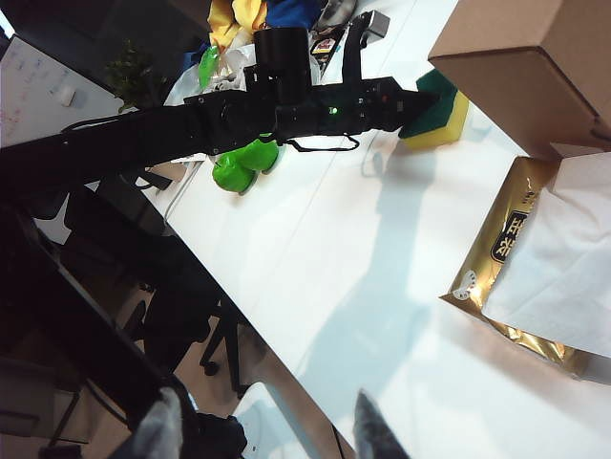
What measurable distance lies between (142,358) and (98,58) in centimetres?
353.4

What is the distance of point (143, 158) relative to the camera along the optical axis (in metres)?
0.42

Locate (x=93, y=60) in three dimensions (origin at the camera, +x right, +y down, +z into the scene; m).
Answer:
(-1.662, -1.275, 3.328)

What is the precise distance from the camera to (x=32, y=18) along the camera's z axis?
3099 millimetres

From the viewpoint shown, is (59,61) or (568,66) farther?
(59,61)

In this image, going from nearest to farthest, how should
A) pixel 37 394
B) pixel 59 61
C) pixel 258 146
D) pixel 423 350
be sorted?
pixel 423 350 < pixel 258 146 < pixel 59 61 < pixel 37 394

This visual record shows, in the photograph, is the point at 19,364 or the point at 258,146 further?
the point at 19,364

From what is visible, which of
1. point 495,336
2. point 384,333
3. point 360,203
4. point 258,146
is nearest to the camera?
point 495,336

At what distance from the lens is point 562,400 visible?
30.6cm

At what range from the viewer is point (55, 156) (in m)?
0.39

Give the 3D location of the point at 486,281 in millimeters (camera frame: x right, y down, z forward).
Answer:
(128, 39, 317)

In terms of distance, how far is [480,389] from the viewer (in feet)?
1.16

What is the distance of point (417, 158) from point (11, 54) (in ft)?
11.46

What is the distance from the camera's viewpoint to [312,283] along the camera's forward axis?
0.59 m

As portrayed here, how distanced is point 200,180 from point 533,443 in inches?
40.38

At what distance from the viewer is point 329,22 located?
0.85 metres

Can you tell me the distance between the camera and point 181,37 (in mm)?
3629

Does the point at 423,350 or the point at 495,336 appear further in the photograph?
the point at 423,350

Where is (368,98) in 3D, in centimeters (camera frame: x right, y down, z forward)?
(6.3, -14.3, 48.3)

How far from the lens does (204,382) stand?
235.3 centimetres

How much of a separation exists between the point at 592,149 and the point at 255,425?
486mm

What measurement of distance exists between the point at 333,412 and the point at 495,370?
187 millimetres

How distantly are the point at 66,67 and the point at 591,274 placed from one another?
371.9 centimetres
